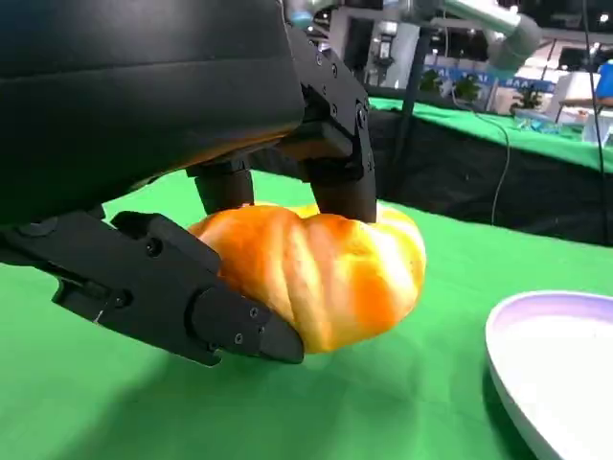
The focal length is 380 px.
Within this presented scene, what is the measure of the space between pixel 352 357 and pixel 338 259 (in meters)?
0.090

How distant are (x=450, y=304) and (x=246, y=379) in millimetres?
156

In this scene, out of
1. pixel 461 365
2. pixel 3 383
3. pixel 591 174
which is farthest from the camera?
pixel 591 174

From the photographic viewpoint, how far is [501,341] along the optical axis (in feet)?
0.639

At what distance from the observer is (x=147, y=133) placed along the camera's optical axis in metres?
0.061

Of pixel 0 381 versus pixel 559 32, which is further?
pixel 559 32

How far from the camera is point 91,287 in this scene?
7.8 cm

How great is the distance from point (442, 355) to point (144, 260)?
0.177 meters

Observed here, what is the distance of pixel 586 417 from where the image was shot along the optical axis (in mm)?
169

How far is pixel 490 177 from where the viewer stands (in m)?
0.830

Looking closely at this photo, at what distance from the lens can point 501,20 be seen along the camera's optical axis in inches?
51.16

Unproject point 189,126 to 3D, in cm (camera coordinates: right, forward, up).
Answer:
(-2.1, 6.5, 1.8)

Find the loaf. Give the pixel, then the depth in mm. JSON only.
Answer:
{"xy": [326, 273], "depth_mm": 125}

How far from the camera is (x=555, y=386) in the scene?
0.606 feet

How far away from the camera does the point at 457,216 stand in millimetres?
882

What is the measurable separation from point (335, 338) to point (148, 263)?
0.068 m

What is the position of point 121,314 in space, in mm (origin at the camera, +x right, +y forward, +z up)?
(-41, 80, -18)

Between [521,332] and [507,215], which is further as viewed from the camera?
[507,215]
